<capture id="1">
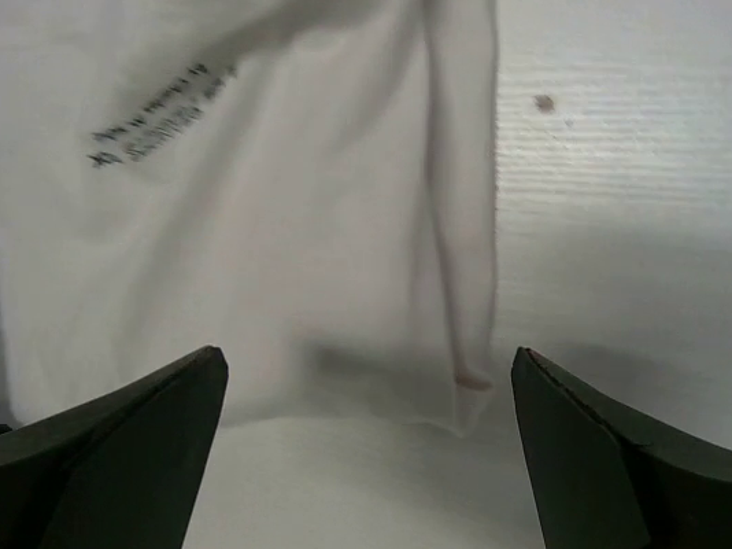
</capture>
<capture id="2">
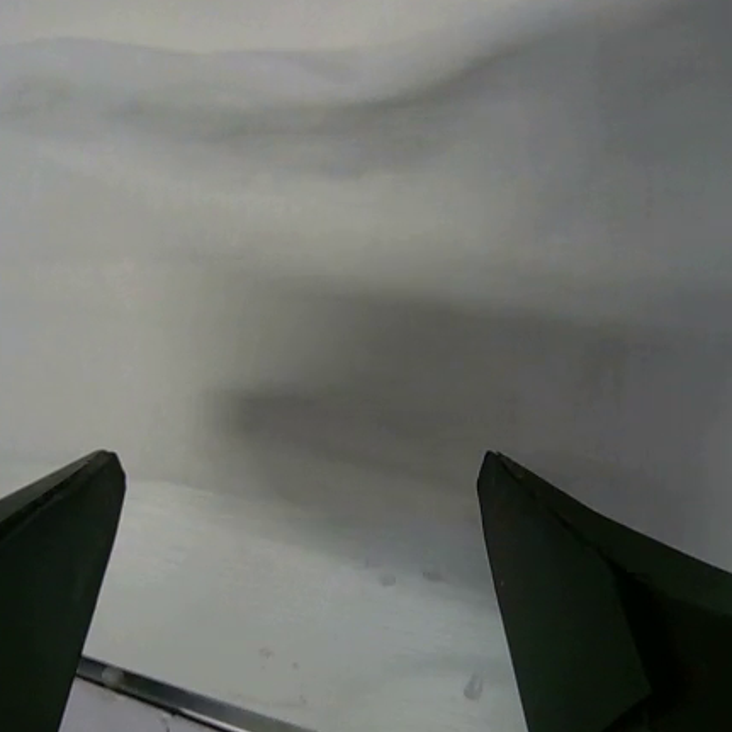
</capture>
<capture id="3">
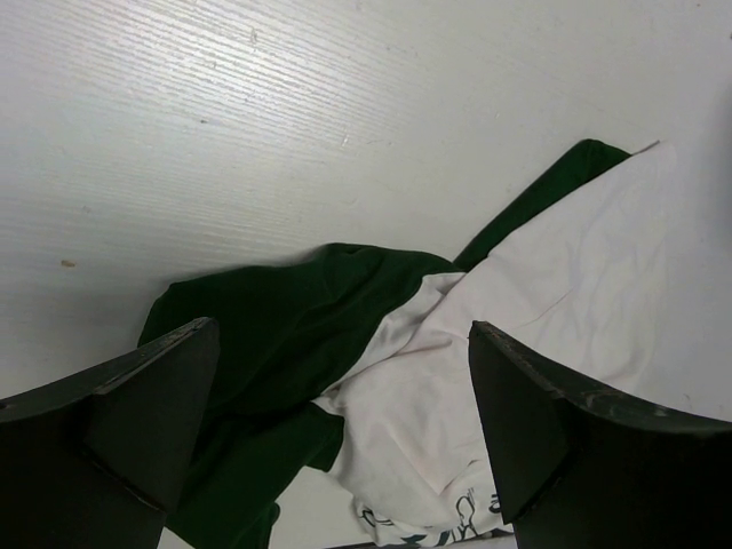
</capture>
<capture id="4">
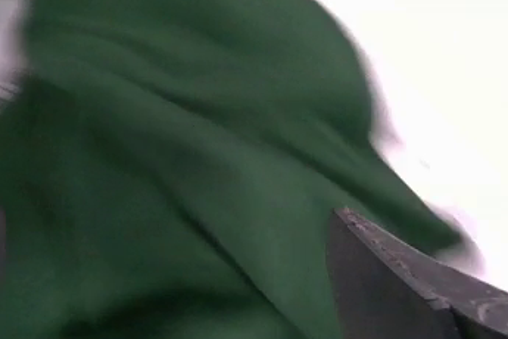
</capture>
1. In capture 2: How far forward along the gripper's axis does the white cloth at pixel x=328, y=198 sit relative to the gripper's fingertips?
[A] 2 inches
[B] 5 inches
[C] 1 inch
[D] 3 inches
[A]
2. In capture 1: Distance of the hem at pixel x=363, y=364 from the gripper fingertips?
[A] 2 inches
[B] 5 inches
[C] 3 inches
[C]
